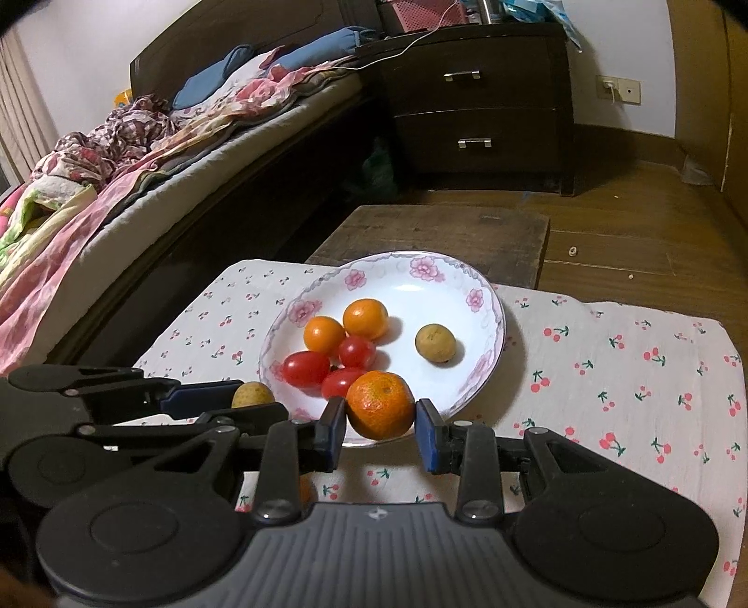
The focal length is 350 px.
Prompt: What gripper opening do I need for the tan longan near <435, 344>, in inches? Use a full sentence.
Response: The tan longan near <435, 344> measures 1.2 inches across.

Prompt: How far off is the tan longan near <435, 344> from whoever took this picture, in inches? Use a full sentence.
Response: The estimated depth of the tan longan near <435, 344> from the camera is 9.2 inches.

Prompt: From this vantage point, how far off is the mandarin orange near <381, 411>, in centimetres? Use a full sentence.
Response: In this image, the depth of the mandarin orange near <381, 411> is roughly 13.8 centimetres.

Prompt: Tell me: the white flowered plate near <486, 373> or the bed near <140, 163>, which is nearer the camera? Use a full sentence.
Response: Comparing the white flowered plate near <486, 373> and the bed near <140, 163>, the smaller distance from the camera belongs to the white flowered plate.

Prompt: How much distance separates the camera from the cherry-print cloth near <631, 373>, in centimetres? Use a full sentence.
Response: The distance from the camera to the cherry-print cloth near <631, 373> is 19.5 centimetres.

